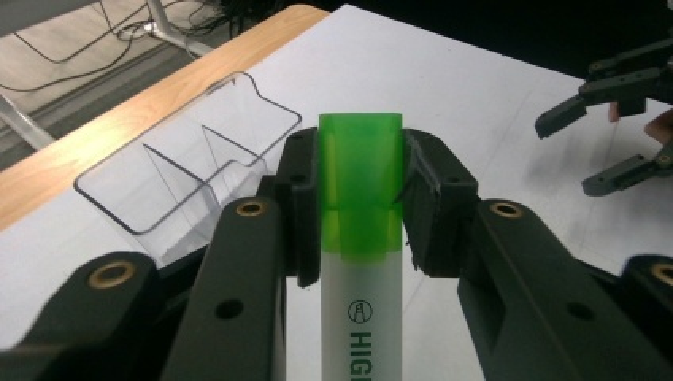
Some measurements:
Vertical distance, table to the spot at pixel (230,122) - 0.071 m.
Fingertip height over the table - 0.163 m.
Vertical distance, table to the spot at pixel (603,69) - 0.086 m.
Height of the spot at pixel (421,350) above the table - 0.000 m.
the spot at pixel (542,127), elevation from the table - 0.046 m.
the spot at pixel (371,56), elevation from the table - 0.000 m.
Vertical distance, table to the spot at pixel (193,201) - 0.094 m.
